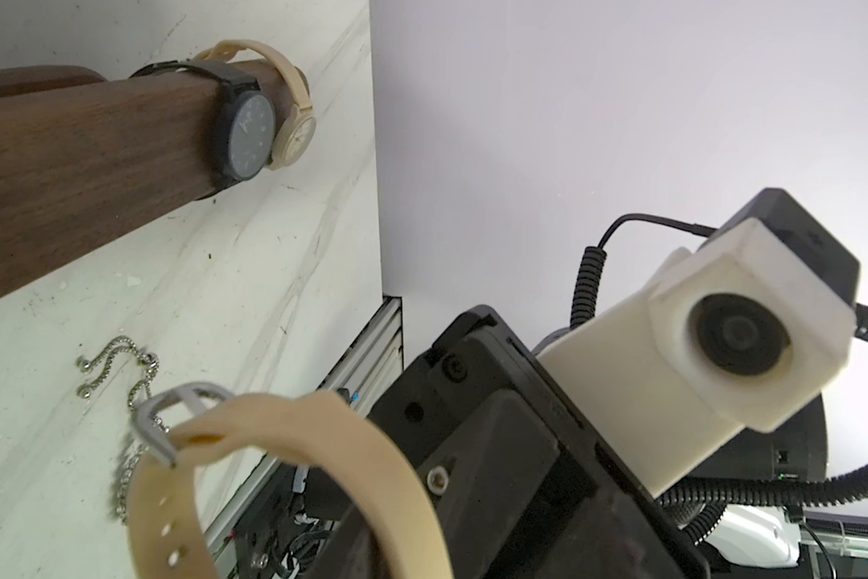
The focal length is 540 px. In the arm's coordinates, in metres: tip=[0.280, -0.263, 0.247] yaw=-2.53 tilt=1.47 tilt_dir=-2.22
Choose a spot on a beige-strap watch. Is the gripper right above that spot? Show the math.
Beige-strap watch: pixel (163, 569)
Spot straight below the gripper: (163, 499)
Gap right in the image ≈ -0.002 m
Gap up in the image ≈ -0.012 m
Image right, in the arm's axes = (cos(yaw), sin(yaw)) = (cos(-2.53), sin(-2.53)) = (-0.819, -0.574)
Image up, in the arm's axes = (-sin(yaw), cos(yaw)) = (0.574, -0.819)
Move = gap right * image right + gap up * image up = -0.002 * (-0.819, -0.574) + (-0.012) * (0.574, -0.819) = (-0.005, 0.011) m
Target = tip + move = (0.280, -0.263) + (-0.005, 0.011) = (0.275, -0.252) m
Length of the move = sqrt((-0.005)^2 + 0.011^2) = 0.012 m
Lined up (within 0.02 m)? 0.012 < 0.02, so yes
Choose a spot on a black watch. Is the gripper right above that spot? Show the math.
Black watch: pixel (241, 134)
Spot straight below the gripper: (163, 499)
Gap right in the image ≈ 0.149 m
Gap up in the image ≈ 0.061 m
Image right, in the arm's axes = (cos(yaw), sin(yaw)) = (cos(-2.53), sin(-2.53)) = (-0.819, -0.574)
Image up, in the arm's axes = (-sin(yaw), cos(yaw)) = (0.574, -0.819)
Move = gap right * image right + gap up * image up = 0.149 * (-0.819, -0.574) + 0.061 * (0.574, -0.819) = (-0.087, -0.135) m
Target = tip + move = (0.280, -0.263) + (-0.087, -0.135) = (0.193, -0.398) m
Length of the move = sqrt((-0.087)^2 + (-0.135)^2) = 0.161 m
Lined up (within 0.02 m)? 0.161 >= 0.02, so no
